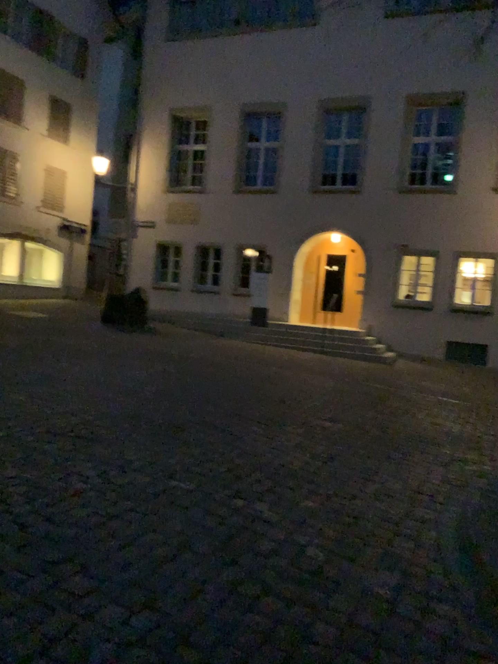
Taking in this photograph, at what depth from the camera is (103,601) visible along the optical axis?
7.21ft

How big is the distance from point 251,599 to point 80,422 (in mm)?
2823

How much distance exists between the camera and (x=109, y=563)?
98.7 inches

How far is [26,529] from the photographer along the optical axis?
2748mm

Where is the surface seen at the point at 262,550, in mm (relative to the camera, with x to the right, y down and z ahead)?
(71, 1153, 2822)

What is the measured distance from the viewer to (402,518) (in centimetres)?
345

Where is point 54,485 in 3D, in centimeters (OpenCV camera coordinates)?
(-118, 97, 335)

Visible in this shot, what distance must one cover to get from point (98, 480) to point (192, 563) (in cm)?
116

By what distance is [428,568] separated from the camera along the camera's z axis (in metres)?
2.78

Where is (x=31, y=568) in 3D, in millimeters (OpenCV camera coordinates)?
(-945, 1060, 2400)

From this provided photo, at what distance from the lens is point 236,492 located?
3602 millimetres

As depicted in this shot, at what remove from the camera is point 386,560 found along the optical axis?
2834 millimetres

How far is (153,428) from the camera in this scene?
488cm

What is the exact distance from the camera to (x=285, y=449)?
4.76 meters

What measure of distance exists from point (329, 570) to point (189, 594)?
28.9 inches
